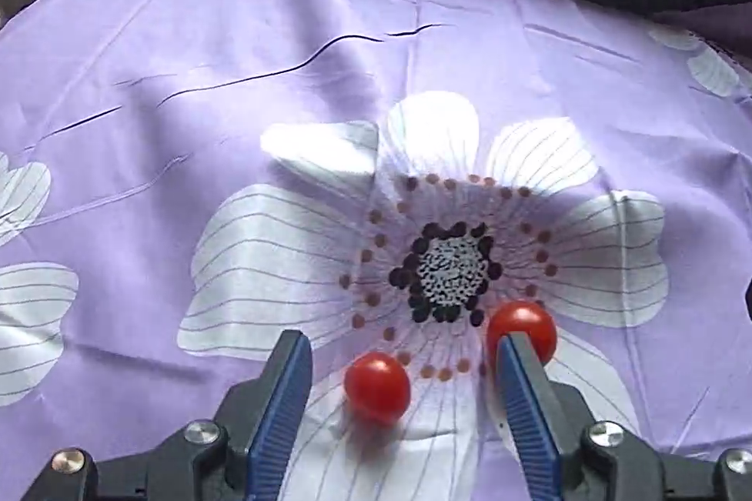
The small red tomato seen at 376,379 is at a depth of 16.5 centimeters.
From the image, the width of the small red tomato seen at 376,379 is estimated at 2.7 centimeters.
